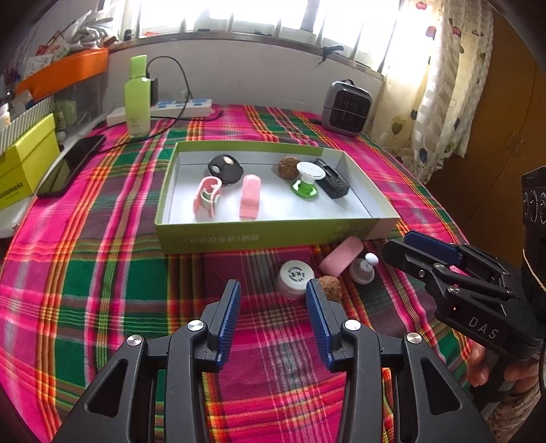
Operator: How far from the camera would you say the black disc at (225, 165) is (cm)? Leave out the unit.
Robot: 23.0
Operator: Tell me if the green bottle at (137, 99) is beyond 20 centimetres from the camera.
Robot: yes
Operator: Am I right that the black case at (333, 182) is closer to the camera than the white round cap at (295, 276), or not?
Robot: no
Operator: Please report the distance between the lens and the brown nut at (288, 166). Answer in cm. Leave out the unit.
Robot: 24.9
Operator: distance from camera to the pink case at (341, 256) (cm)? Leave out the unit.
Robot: 17.0
